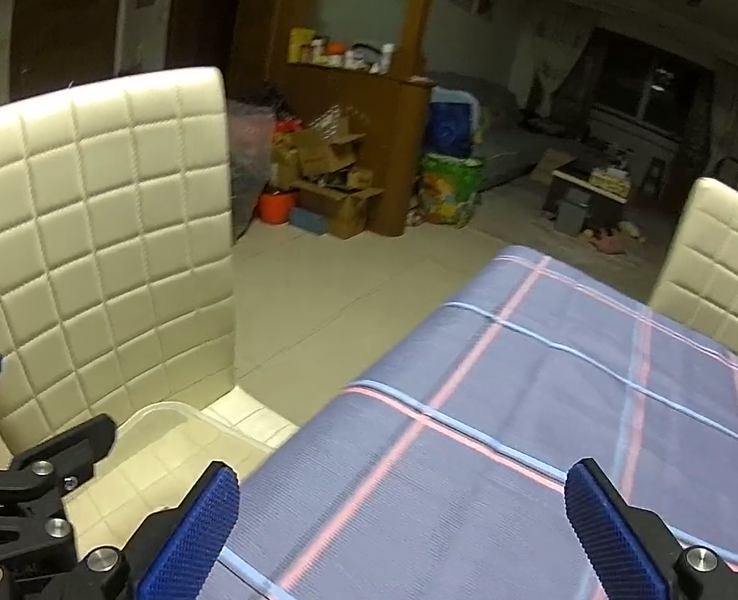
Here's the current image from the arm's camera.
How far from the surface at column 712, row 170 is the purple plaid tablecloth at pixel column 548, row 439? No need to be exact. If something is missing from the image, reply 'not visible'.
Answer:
19 ft
